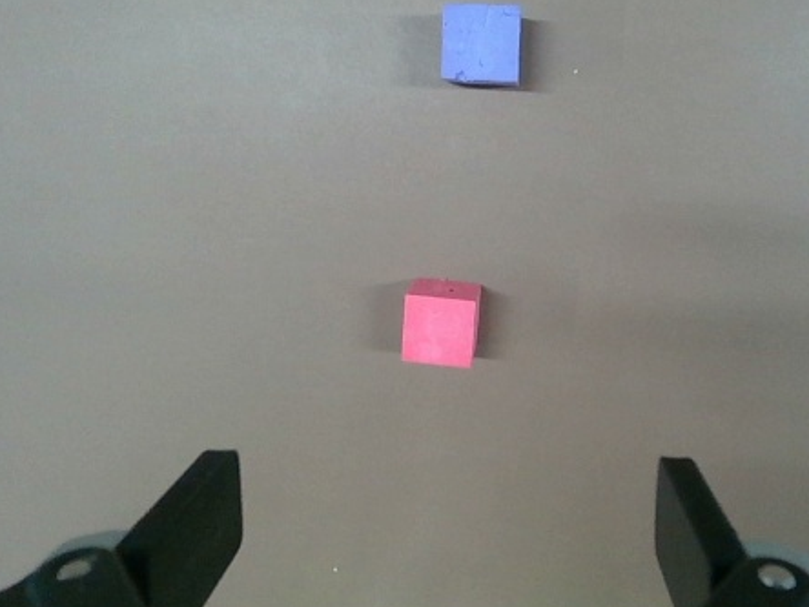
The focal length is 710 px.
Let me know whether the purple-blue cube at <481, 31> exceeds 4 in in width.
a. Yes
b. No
b

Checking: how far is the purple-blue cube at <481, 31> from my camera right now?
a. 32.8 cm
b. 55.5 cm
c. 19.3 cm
b

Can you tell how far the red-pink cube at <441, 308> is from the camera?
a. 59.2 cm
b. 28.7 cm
a

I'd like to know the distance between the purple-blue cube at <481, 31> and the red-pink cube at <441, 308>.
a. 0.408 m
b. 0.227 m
b

